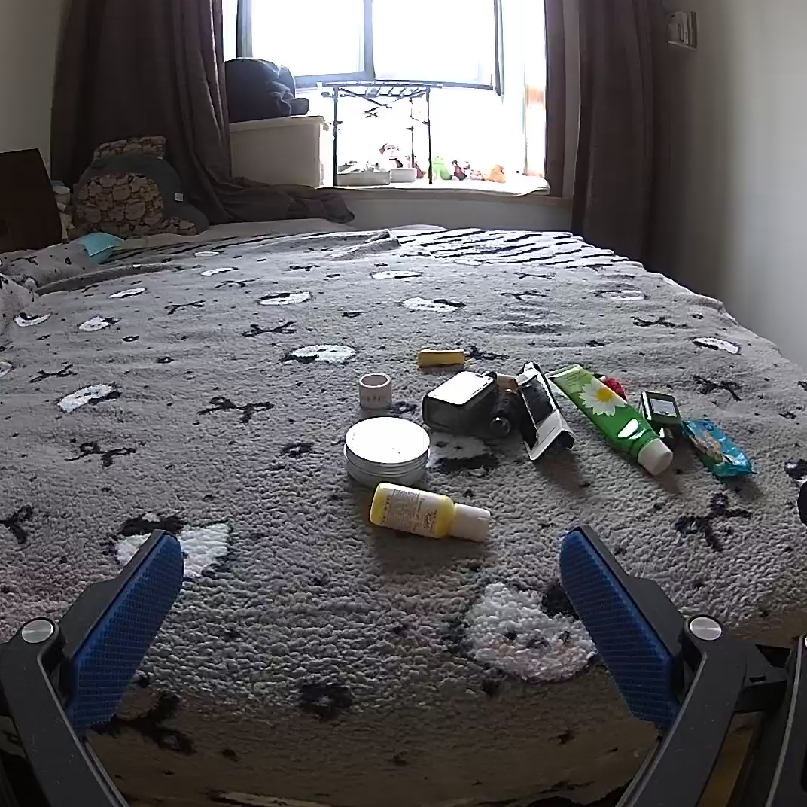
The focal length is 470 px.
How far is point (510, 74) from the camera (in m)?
1.928
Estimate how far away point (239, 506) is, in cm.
34.4
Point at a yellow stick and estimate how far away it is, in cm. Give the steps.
Pixel: (440, 358)
Endpoints: (417, 359), (465, 359)
Apparent size = 465 − 417 = 48 px
Real size ≈ 5.9 cm
Distance = focal length × real size / apparent size = 470 × 5.9 / 48 = 57.8 cm
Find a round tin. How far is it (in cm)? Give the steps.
Pixel: (386, 450)
Endpoints: (344, 451), (430, 450)
Apparent size = √((430 − 344)² + (451 − 450)²) = 86 px
Real size ≈ 6.7 cm
Distance = focal length × real size / apparent size = 470 × 6.7 / 86 = 36.6 cm
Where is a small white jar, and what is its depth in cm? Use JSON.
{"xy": [375, 392], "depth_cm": 46.5}
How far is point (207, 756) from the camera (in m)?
0.201
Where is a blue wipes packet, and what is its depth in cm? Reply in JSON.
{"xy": [717, 449], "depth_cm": 35.4}
